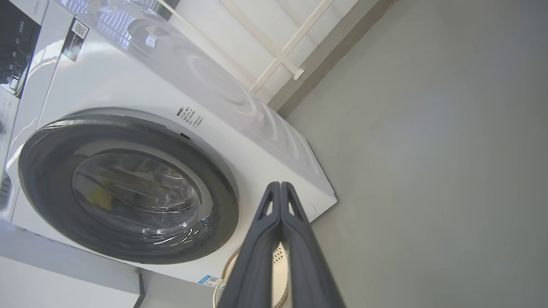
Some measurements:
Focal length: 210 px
Query: Verify: pixel (120,191) has smaller depth from the camera than pixel (64,189).
Result: no
Query: what's the real distance pixel (445,289) to pixel (120,191)
[millimetres]
Result: 711
Query: Judging from the image, how far is pixel (84,163) from pixel (75,97) (millimetres)?
Result: 139
Query: Which one is closer to the lens, pixel (77,39) or pixel (84,163), in this image?
Result: pixel (77,39)
